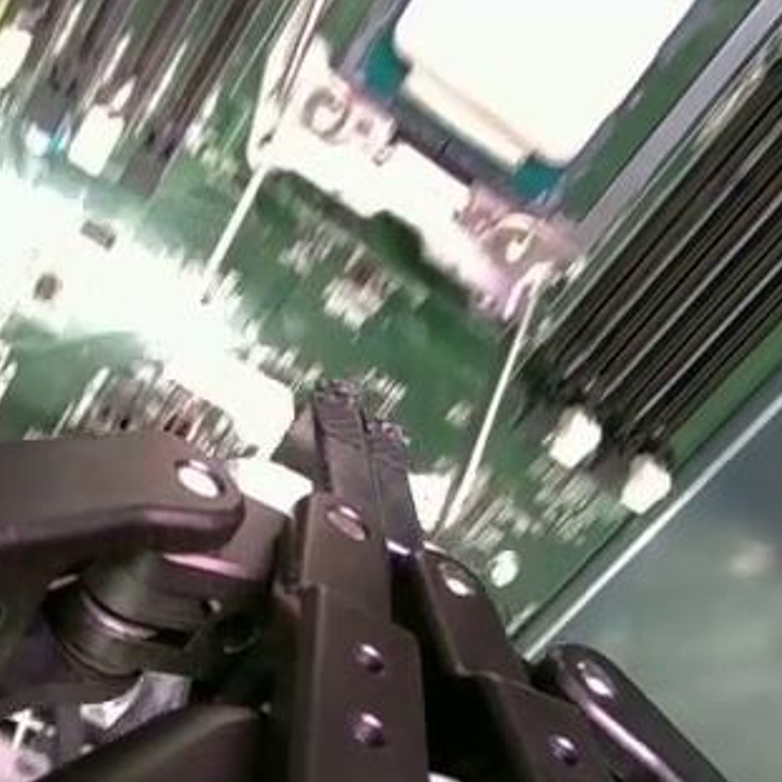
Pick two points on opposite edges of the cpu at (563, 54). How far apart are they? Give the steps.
Actual size ~ 4.8 cm
Endpoints: (393, 54), (657, 54)
Apparent size = 657 - 393 = 264 px
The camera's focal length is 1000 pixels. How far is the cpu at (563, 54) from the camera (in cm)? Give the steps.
Distance from the camera = focal length * actual size / apparent size = 1000 * 4.8 / 264 = 18.2 cm
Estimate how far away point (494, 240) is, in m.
0.203
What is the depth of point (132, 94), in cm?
18.9
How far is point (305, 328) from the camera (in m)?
0.218
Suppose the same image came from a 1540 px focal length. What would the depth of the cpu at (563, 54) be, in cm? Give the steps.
Distance from the camera = focal length * actual size / apparent size = 1540 * 4.8 / 264 = 28.0 cm
